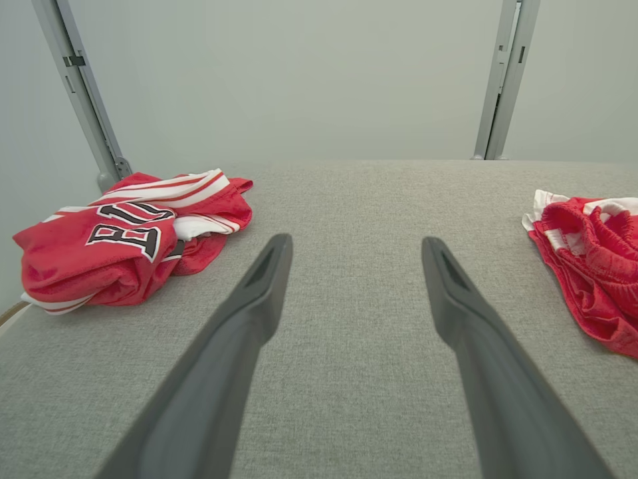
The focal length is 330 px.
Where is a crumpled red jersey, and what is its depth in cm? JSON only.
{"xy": [128, 233], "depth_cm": 23.8}
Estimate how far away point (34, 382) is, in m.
0.209
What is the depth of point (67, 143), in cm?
66.5
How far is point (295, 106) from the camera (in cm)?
81.0
